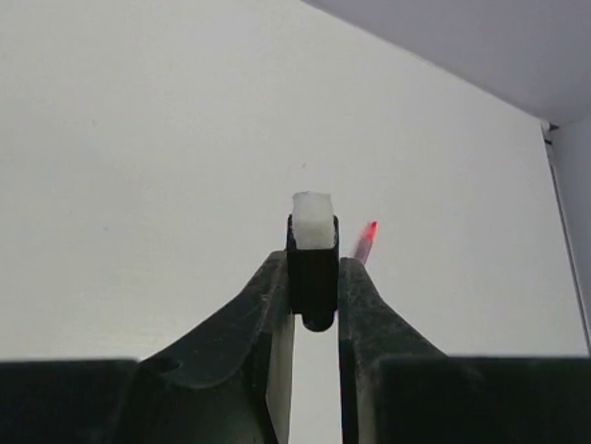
Camera-to-pink pen at (364, 239) range? Tell me briefly.

Approximately 495 mm.

distance camera the short black pen cap at (311, 271)
Tell me briefly.

About 125 mm from the camera.

camera-to-pixel (443, 26) minus camera-to-pixel (7, 328)? Tell me briefly.

Approximately 274 mm.

